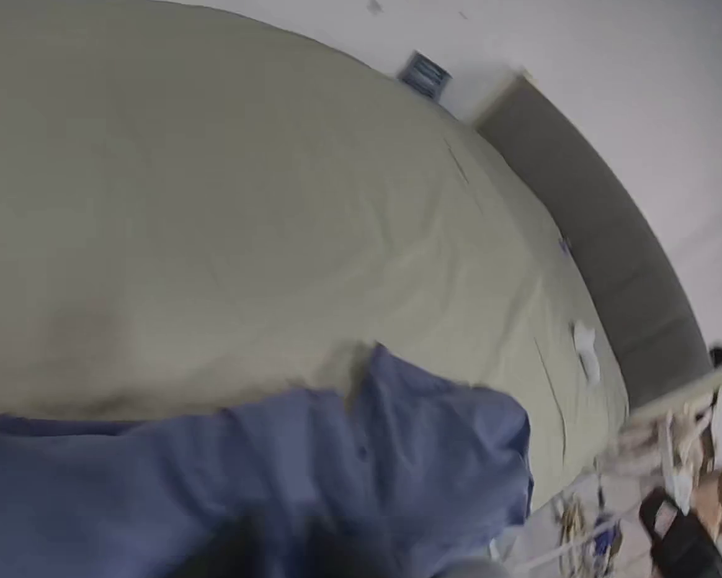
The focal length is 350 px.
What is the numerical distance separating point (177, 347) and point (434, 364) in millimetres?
253

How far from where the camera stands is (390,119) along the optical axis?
2.462 ft

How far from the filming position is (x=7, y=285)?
0.144 meters

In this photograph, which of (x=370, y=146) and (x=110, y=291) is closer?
(x=110, y=291)

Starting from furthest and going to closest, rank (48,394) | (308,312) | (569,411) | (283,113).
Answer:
(569,411)
(283,113)
(308,312)
(48,394)

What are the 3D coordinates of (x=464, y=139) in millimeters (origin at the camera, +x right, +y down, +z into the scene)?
(363, -507, 1124)

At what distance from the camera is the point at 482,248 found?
628 mm

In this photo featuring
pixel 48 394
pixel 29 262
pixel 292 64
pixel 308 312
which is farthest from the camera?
pixel 292 64

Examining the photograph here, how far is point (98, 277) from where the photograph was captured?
0.189 metres

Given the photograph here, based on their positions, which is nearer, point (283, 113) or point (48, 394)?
point (48, 394)

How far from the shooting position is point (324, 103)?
1.914ft

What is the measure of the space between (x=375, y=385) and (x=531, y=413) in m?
0.330

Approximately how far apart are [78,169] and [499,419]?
427 millimetres

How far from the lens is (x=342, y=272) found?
342 mm

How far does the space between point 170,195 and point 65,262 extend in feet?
0.364

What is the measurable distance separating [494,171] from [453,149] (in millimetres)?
250

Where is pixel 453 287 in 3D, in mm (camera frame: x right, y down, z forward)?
(125, -5, 474)

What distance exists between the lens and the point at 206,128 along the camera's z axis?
1.140ft

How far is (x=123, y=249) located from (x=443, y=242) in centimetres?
43.2

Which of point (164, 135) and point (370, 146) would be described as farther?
point (370, 146)

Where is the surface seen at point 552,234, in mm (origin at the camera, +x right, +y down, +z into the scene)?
(602, -190, 1020)

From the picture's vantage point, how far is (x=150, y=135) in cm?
29.2

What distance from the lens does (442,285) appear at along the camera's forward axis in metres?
0.455
